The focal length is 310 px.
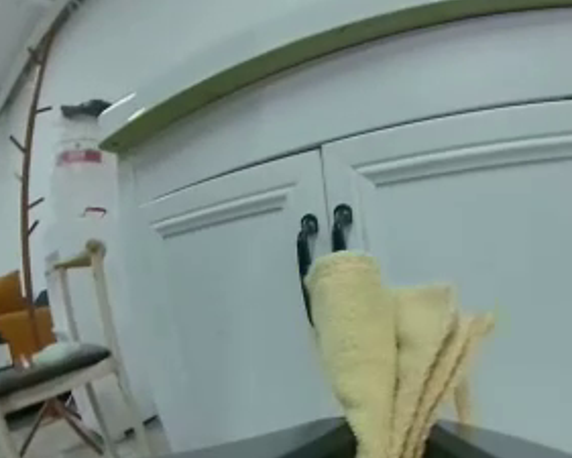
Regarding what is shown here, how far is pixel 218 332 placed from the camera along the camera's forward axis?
1.243ft

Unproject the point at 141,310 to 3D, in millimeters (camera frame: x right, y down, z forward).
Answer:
(-219, 114, 459)

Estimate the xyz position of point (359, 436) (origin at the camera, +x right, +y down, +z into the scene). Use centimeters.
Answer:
(1.9, 6.4, 8.0)

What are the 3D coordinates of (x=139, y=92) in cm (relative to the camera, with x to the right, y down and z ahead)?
(-20.0, -17.8, 40.8)

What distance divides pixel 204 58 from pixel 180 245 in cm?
22.4

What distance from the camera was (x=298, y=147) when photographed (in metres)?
0.315

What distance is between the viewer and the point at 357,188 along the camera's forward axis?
28.1 cm

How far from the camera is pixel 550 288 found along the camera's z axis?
0.184 meters

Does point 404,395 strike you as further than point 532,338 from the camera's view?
No

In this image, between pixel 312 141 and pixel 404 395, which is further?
pixel 312 141

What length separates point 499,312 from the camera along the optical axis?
20.8cm

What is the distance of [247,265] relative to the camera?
1.157ft

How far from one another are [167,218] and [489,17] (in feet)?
1.396

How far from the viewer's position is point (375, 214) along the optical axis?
0.891 feet

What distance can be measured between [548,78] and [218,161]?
34.7 centimetres

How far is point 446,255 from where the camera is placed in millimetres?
235

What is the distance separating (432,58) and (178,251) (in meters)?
0.366

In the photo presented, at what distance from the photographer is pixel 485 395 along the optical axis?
210 mm

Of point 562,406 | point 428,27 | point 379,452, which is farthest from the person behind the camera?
point 428,27

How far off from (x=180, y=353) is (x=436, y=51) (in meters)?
0.467

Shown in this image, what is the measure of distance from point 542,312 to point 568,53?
233 mm

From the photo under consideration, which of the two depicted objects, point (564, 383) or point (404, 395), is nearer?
point (404, 395)

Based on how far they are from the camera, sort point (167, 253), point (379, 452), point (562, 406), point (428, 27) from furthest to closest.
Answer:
point (167, 253) → point (428, 27) → point (562, 406) → point (379, 452)
